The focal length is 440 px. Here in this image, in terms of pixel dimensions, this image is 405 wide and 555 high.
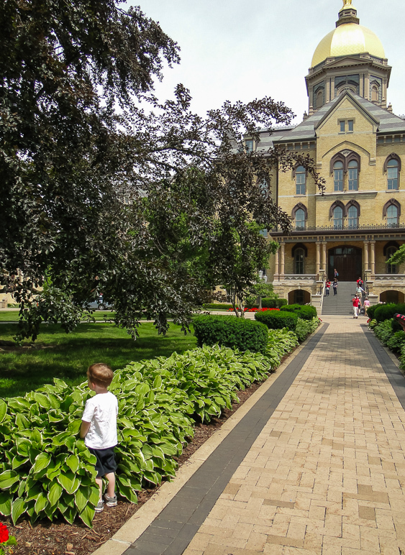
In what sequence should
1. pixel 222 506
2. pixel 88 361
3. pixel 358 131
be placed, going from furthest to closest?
1. pixel 358 131
2. pixel 88 361
3. pixel 222 506

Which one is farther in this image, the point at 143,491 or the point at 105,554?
the point at 143,491

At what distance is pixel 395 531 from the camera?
136 inches

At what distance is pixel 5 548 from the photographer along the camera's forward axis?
307 centimetres

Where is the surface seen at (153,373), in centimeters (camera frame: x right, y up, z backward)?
(-74, -145, -659)

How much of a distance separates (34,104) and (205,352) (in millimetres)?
5242

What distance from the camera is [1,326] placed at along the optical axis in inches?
727

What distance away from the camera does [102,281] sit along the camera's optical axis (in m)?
7.05

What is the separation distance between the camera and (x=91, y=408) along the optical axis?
12.3 ft

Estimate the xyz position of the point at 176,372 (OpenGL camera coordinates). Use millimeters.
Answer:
(-408, -1490, -6891)

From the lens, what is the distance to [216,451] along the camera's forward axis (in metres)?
5.11

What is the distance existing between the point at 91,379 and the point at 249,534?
5.83 feet

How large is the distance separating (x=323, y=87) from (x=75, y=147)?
203 feet

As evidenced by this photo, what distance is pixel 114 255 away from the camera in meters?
6.84

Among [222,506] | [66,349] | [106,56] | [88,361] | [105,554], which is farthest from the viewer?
[66,349]

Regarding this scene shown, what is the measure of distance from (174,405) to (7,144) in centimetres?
397

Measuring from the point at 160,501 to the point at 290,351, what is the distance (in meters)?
9.57

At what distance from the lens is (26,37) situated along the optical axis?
19.5 ft

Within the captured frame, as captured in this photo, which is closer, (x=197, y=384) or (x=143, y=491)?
(x=143, y=491)

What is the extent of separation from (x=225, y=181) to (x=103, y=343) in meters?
7.00

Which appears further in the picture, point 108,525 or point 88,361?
point 88,361

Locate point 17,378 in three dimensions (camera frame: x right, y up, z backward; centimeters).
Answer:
(-358, -196, -847)

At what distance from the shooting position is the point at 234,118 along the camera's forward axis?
31.2ft
